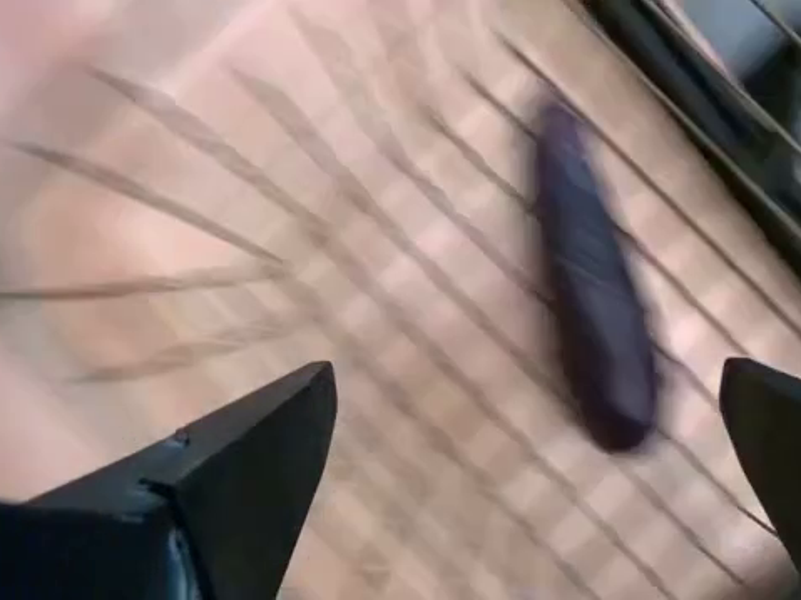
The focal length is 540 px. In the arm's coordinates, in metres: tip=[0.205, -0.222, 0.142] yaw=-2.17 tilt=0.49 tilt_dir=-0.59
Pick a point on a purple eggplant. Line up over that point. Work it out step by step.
Purple eggplant: at (601, 326)
Where the gripper would land: (490, 382)
Error right in the picture ≈ 0.042 m
Error up in the picture ≈ 0.022 m
Picture right, in the arm's axes = (cos(yaw), sin(yaw)) = (cos(-2.17), sin(-2.17)) = (-0.564, -0.826)
Picture up, in the arm's axes = (-sin(yaw), cos(yaw)) = (0.826, -0.564)
Move = error right * picture right + error up * picture up = 0.042 * (-0.564, -0.826) + 0.022 * (0.826, -0.564) = (-0.006, -0.047) m
New position = tip + move = (0.205, -0.222) + (-0.006, -0.047) = (0.199, -0.269) m
Length of the move = sqrt((-0.006)^2 + (-0.047)^2) = 0.047 m
Lined up to begin with (within 0.02 m)? 0.047 >= 0.02, so no
